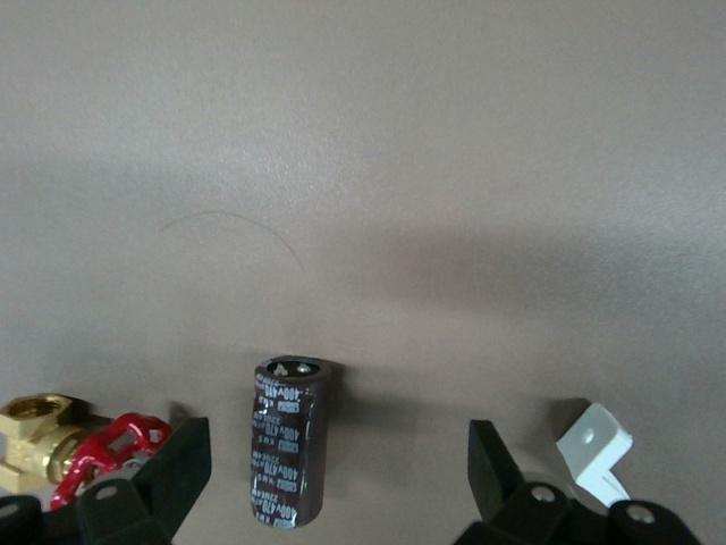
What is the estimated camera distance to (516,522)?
92mm

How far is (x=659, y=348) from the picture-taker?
17.5 cm

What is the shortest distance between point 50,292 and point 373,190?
0.503 ft

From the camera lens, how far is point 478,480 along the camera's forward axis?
0.136 metres

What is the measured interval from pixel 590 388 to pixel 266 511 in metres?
0.140

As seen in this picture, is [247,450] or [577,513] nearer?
[577,513]

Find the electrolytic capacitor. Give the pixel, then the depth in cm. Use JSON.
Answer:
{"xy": [285, 442], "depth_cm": 16.6}

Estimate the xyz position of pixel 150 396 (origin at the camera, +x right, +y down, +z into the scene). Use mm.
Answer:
(-99, 55, 200)

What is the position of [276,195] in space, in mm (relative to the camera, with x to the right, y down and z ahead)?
(-37, -34, 181)

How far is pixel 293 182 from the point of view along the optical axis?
0.590 feet

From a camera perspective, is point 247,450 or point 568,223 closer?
point 568,223

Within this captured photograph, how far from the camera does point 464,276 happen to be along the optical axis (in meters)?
0.178

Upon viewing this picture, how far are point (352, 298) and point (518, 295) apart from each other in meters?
0.068

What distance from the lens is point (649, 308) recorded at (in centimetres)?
17.3

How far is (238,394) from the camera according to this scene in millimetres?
196

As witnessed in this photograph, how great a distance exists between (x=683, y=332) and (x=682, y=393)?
0.025 m

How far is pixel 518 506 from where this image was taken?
10.0 cm

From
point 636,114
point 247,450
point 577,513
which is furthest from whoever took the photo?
point 247,450
